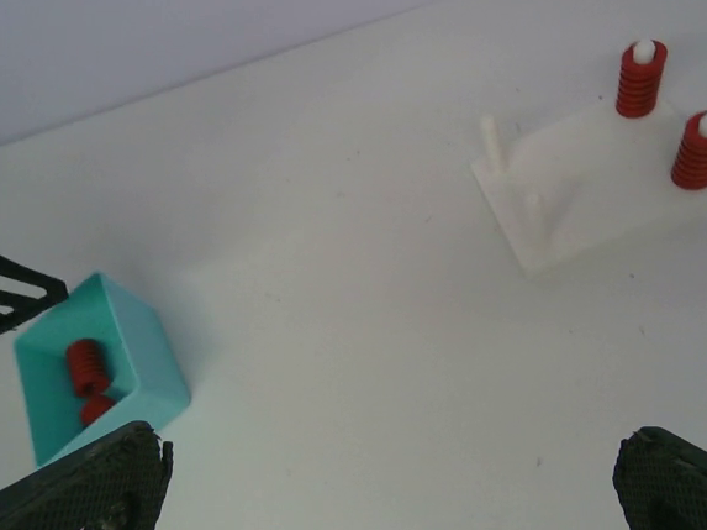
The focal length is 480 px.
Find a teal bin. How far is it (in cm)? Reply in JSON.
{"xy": [148, 388], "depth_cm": 38.9}
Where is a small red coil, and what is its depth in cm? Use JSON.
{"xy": [638, 82], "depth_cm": 35.5}
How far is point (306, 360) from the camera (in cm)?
41.6
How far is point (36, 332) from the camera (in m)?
0.45
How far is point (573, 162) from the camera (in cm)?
39.2
